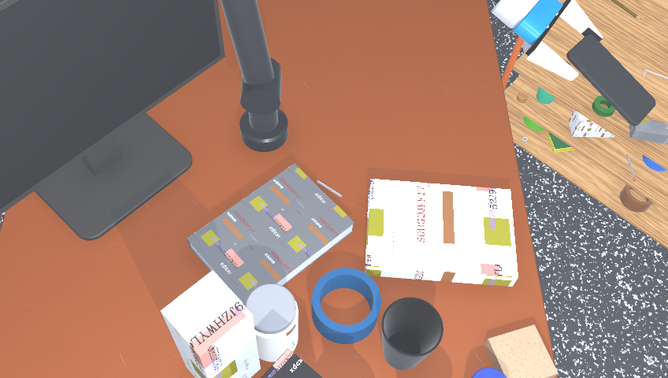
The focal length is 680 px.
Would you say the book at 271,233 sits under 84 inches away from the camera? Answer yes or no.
yes
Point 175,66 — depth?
41.4 inches
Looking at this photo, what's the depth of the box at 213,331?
29.6 inches
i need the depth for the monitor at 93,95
37.5 inches
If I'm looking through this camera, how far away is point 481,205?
41.9 inches
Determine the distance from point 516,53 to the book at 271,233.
50.4 inches
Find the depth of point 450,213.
41.5 inches
